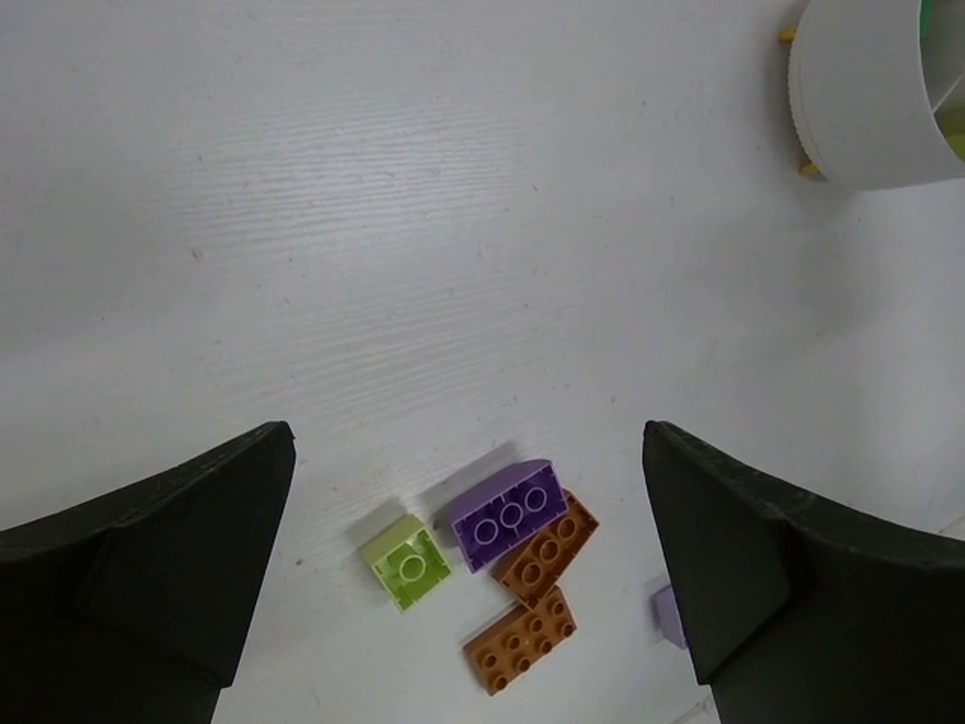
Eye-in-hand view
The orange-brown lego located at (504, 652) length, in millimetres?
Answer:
around 63 millimetres
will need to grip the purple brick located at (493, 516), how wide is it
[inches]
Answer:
around 1.4 inches
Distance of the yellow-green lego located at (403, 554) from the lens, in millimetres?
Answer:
around 282 millimetres
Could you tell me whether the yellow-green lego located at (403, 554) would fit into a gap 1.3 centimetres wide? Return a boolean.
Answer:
false
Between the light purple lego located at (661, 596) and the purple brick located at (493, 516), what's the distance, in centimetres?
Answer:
around 15.4 centimetres
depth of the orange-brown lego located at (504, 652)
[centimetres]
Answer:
around 32.4 centimetres
